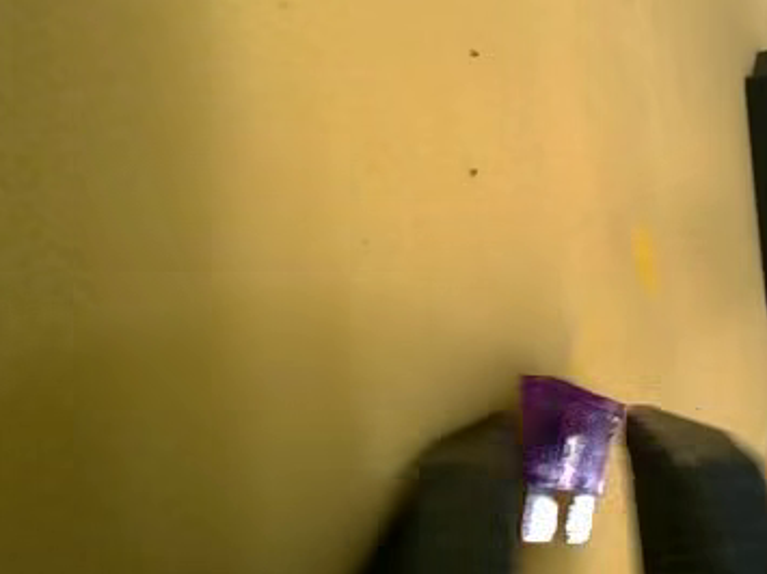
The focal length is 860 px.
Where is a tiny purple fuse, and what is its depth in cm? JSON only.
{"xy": [569, 436], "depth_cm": 10.3}
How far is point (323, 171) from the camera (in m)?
0.08
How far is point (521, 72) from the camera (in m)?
0.11
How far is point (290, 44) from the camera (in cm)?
7.4
